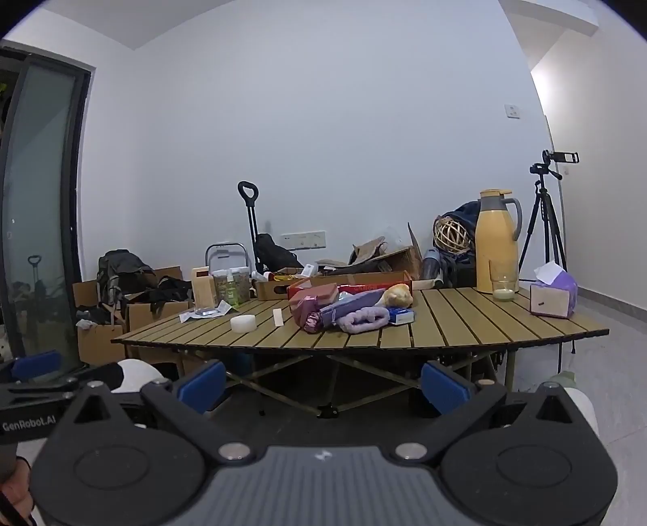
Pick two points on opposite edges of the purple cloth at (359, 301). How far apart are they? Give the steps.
Physical span ≈ 14.5 cm
Opposite edges: (321, 319), (385, 289)
Span in pixels = √((385 − 321)² + (319 − 289)²) = 71 px
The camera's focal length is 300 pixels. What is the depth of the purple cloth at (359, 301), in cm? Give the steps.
Depth = focal length × physical span / span in pixels = 300 × 14.5 / 71 = 61.3 cm
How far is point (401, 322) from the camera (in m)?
0.61
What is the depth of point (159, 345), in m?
0.63
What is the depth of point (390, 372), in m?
0.60
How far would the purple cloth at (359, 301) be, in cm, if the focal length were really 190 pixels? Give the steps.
Depth = focal length × physical span / span in pixels = 190 × 14.5 / 71 = 38.8 cm
